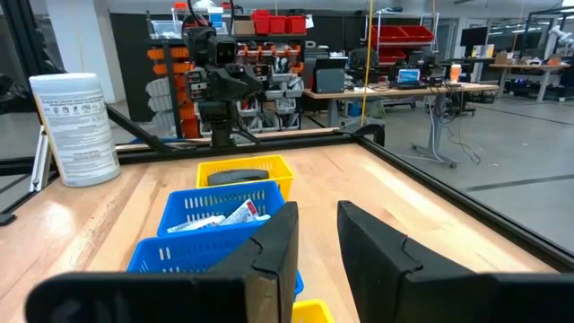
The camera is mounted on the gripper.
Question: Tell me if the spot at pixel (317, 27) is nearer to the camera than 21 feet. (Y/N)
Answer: Y

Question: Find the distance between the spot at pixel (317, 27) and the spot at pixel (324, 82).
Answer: 9.7 feet

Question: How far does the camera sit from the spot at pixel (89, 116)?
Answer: 1.8 feet

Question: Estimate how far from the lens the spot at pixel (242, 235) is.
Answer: 1.1 feet

